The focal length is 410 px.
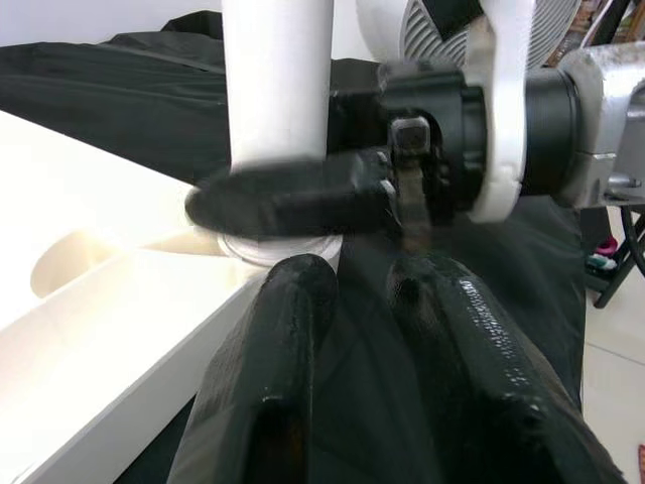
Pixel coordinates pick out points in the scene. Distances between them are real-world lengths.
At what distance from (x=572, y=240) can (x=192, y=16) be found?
0.617 metres

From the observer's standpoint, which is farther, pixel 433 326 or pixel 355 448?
pixel 355 448

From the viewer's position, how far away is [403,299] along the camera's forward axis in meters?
0.084

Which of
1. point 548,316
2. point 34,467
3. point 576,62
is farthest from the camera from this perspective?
point 548,316

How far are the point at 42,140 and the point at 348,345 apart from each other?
0.671ft

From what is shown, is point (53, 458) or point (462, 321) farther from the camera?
point (53, 458)

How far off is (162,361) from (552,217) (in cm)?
25.8

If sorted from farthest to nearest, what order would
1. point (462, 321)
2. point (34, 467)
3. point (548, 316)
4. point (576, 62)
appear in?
point (548, 316), point (576, 62), point (34, 467), point (462, 321)

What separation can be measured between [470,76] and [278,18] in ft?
0.203

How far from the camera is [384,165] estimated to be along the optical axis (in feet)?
0.404

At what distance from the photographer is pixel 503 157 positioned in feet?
0.400

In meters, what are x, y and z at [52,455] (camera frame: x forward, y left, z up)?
(0.097, 0.066, -0.052)

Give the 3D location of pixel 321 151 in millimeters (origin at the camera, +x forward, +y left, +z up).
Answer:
(144, 2, 30)

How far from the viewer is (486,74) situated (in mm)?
119

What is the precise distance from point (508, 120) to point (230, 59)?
9.1 centimetres

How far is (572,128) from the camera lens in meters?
0.125

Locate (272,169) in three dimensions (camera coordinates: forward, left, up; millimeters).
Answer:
(132, 18, 22)

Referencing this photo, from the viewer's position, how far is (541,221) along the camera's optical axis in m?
0.270

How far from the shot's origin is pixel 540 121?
124 mm

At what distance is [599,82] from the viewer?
11.7cm

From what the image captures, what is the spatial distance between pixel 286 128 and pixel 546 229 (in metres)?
0.204

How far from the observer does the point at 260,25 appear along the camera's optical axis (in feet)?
0.417
